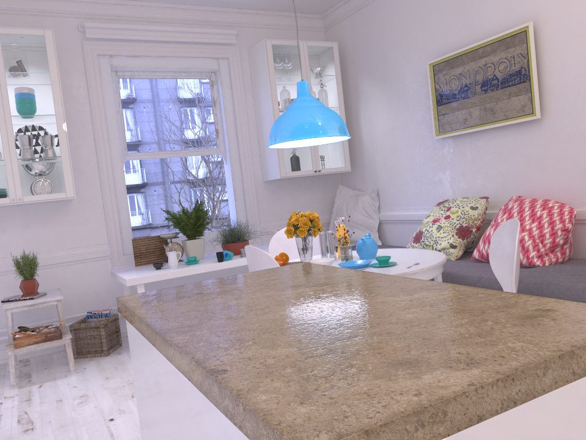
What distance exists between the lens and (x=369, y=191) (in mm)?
5172

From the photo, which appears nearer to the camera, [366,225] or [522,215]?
[522,215]

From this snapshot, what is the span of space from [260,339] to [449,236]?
118 inches

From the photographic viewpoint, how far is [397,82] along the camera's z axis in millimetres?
4600

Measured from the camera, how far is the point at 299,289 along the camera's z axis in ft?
4.40

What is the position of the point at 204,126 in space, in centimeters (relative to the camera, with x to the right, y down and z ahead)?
(-88, -92, 503)

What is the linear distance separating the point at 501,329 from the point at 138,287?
10.4 feet

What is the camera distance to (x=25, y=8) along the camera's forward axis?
4.15 meters

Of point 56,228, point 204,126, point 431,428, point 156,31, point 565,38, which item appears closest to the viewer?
point 431,428

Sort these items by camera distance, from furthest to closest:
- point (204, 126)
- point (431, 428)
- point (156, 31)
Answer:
point (204, 126) > point (156, 31) > point (431, 428)

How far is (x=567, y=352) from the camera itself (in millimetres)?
691

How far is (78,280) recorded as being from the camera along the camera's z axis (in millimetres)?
4348

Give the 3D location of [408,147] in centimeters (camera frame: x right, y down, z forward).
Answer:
(104, -65, 458)

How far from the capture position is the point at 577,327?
785 mm

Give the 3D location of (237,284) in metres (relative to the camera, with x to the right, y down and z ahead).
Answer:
(-0.17, 0.19, 1.52)

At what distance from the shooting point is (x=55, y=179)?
12.8ft

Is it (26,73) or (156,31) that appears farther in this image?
(156,31)

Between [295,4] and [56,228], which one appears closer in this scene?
[56,228]

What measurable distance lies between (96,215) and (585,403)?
4283 millimetres

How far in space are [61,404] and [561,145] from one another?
3505 mm

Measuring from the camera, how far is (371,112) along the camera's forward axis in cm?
498

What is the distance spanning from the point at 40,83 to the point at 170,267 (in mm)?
1714

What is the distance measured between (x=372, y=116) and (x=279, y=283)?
150 inches
